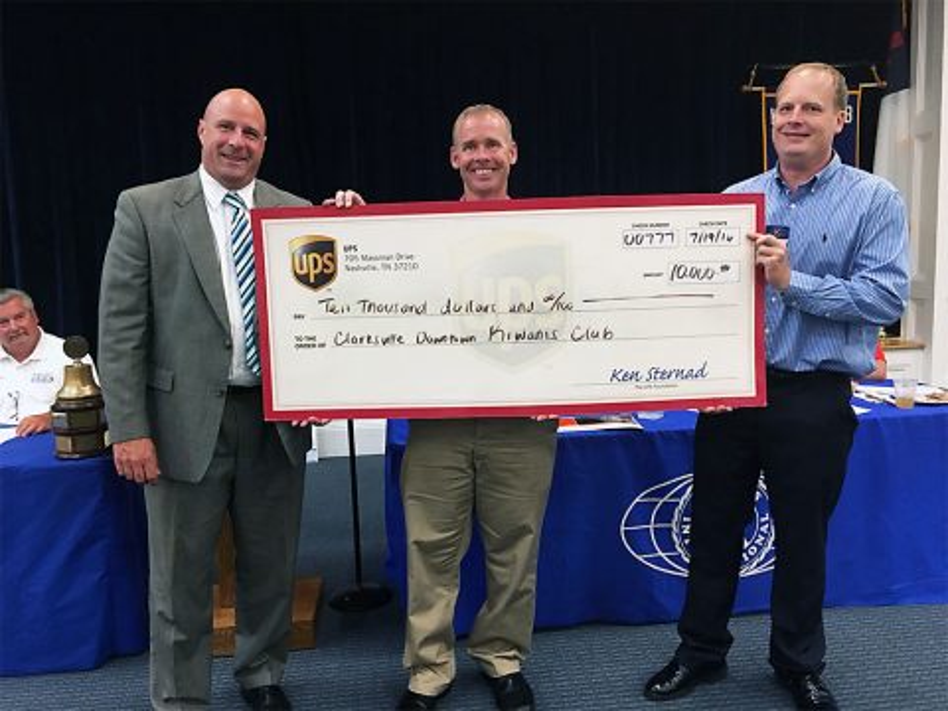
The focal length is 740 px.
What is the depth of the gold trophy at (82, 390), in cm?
221.1
